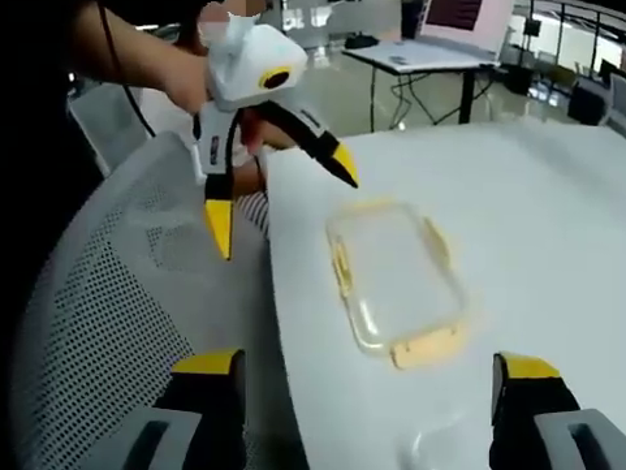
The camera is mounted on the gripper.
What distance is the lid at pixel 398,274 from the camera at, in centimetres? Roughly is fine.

26

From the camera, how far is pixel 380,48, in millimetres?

557

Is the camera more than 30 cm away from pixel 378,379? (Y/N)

N

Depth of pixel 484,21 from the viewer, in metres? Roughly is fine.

0.39

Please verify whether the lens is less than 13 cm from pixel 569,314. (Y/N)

N

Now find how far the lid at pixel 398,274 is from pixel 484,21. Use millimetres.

605

